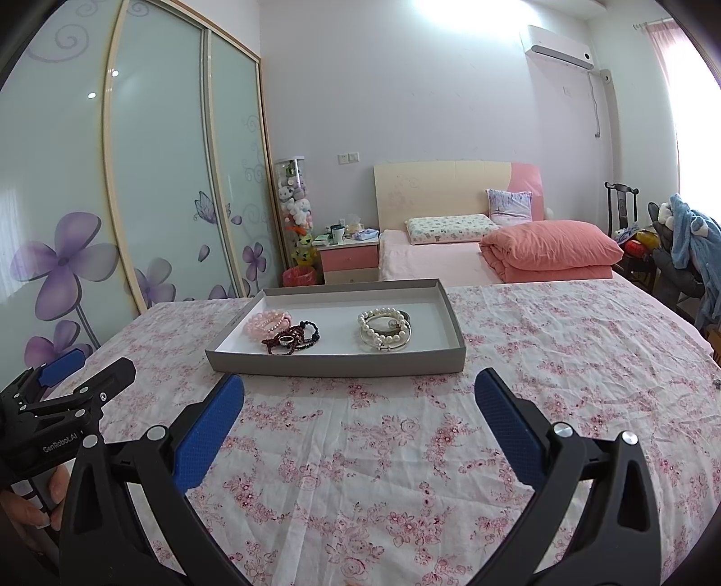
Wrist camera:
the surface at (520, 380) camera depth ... 261 mm
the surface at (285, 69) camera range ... 1798 mm
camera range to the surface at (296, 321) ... 448 mm
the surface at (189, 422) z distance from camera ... 68 mm
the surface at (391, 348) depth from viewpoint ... 350 mm
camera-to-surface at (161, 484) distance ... 41 mm
